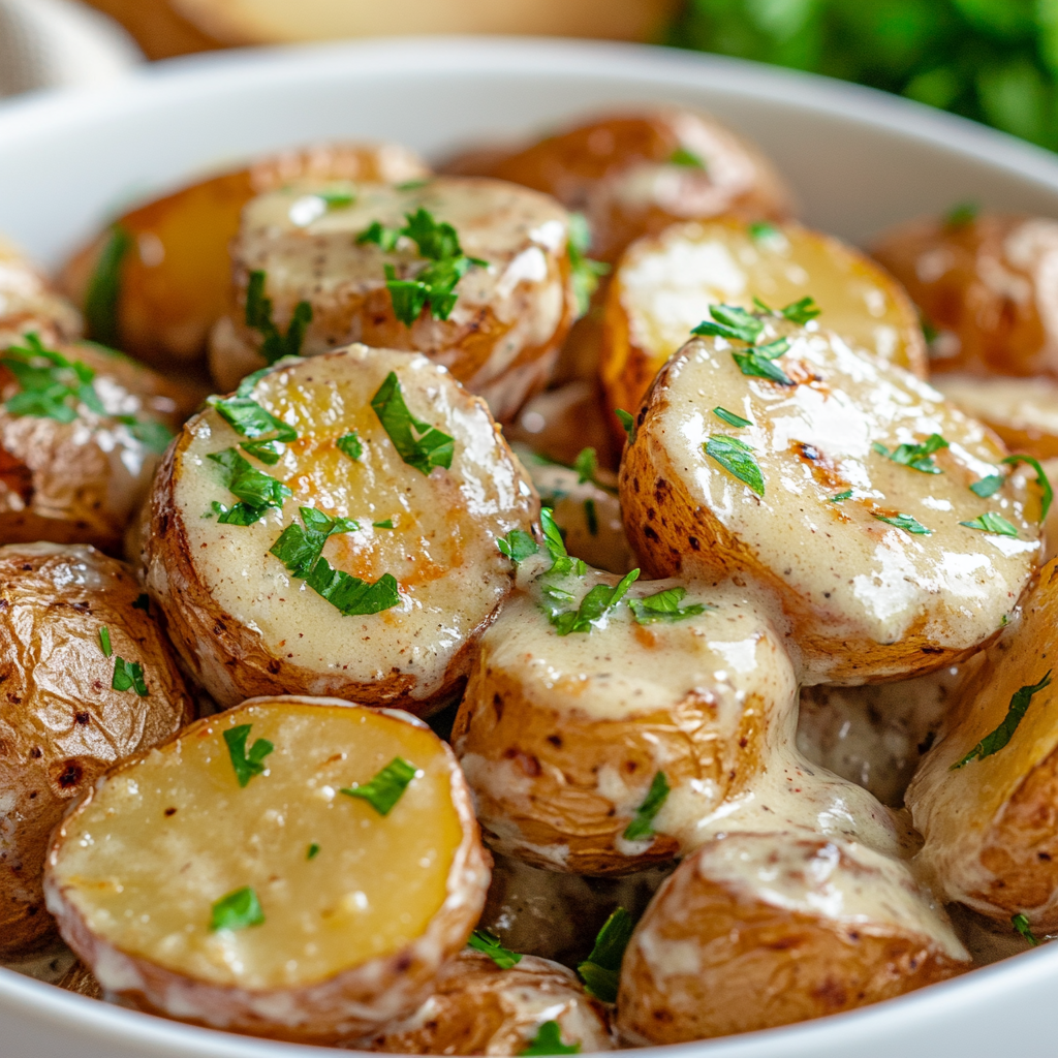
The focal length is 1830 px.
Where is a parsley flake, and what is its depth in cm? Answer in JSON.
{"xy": [410, 430], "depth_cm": 18.5}
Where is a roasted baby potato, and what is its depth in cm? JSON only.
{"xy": [274, 871], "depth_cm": 16.3}
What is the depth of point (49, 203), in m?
0.275
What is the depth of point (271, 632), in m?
0.175
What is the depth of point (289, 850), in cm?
16.4
